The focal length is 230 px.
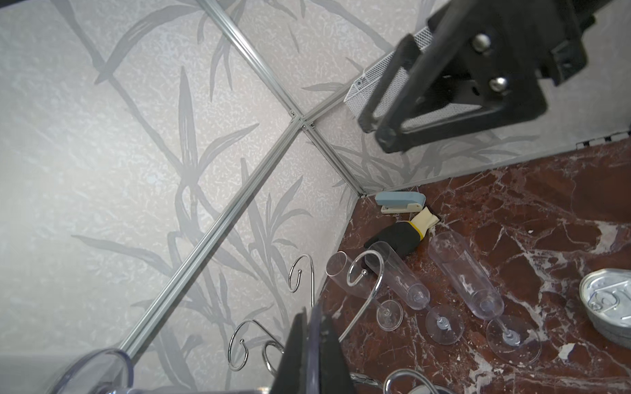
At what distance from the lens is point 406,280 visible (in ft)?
1.264

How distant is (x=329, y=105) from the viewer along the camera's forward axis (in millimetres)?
750

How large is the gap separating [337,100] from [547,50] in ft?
2.147

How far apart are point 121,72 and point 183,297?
1.716 feet

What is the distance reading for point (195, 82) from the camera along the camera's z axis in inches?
25.71

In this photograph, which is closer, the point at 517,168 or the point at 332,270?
the point at 332,270

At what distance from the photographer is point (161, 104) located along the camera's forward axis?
0.588 meters

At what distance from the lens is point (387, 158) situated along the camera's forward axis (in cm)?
84.6

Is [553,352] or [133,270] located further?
[133,270]

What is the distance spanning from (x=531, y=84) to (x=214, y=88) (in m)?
0.750

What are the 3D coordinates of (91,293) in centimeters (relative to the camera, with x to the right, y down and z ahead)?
(-44.5, 17.9, 45.5)

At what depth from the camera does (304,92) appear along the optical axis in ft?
2.624

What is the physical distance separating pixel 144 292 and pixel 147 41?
1.908 feet

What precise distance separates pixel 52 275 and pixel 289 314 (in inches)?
21.42

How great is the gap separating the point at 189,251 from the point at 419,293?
20.80 inches

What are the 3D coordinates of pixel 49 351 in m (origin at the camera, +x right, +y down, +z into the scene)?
(-0.474, 0.257, 0.410)

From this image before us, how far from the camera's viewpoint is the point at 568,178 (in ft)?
1.558

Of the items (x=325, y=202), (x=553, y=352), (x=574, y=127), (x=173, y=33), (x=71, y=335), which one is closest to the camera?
(x=553, y=352)

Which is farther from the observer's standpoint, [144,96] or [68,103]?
[144,96]

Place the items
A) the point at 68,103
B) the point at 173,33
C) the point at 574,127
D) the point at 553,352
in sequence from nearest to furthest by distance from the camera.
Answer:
the point at 553,352 < the point at 68,103 < the point at 574,127 < the point at 173,33

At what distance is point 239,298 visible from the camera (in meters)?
0.638

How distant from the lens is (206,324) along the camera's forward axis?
576 mm

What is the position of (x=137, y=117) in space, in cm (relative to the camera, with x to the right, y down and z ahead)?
(-42.8, -18.0, 55.1)
